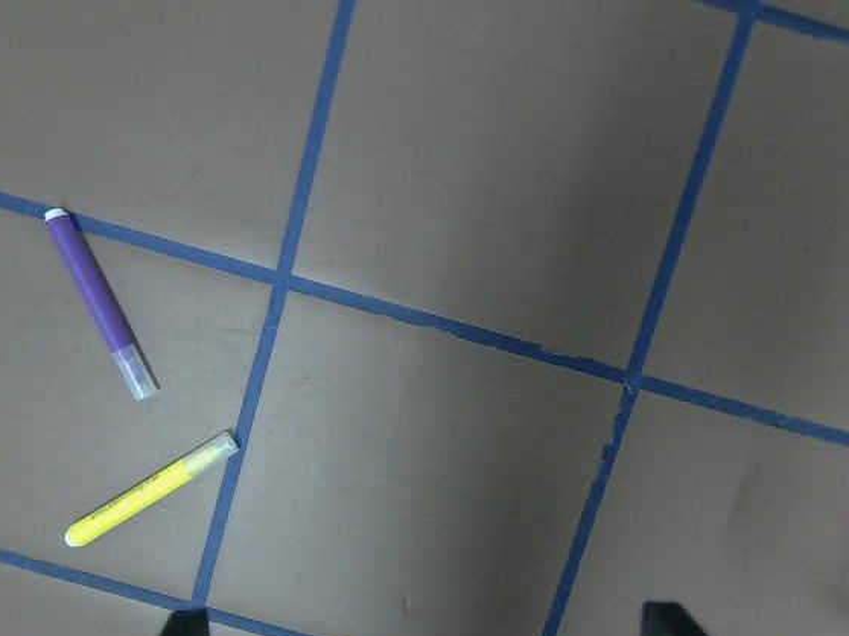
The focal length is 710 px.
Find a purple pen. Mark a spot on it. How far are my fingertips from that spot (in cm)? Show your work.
Where the fingertips would meet: at (421, 621), depth ≈ 16.0 cm
Purple pen: at (69, 239), depth ≈ 45.0 cm
Forward = object depth − fingertip depth = 45.0 − 16.0 = 29.0 cm
Right of the fingertips ≈ -20.2 cm
Down from the fingertips ≈ -13.9 cm
Straight-line distance = √(forward² + right² + down²) = √(29.0² + (-20.2)² + (-13.9)²) = 38.0 cm
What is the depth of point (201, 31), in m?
0.441
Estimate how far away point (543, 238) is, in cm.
45.5
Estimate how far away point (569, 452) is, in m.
0.475
